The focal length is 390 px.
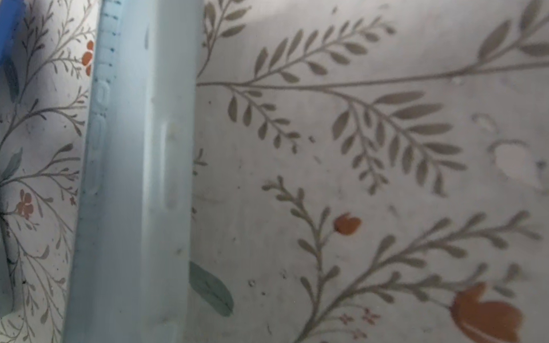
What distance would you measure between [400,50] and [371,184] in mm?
30

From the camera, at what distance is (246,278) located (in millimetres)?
123

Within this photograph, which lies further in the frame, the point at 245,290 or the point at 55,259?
the point at 55,259

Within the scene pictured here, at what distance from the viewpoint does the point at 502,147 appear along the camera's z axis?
0.10 meters

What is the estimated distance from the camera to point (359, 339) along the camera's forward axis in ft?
0.36

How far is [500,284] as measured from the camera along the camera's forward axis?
9.8 cm

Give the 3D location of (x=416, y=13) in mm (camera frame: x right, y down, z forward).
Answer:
(30, -33, 98)

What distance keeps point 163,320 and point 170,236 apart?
16 mm

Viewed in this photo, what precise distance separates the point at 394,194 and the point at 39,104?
0.498 feet

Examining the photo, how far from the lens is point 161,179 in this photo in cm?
7.3

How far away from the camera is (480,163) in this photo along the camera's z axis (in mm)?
97

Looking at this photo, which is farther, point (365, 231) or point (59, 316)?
point (59, 316)

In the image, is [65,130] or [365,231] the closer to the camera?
[365,231]

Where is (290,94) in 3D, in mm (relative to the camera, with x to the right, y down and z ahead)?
(3, -20, 112)

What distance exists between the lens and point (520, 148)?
3.70 inches

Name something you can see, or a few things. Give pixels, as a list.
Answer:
- empty light-blue phone case (142, 136)

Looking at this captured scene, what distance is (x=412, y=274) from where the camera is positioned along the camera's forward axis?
0.10 metres
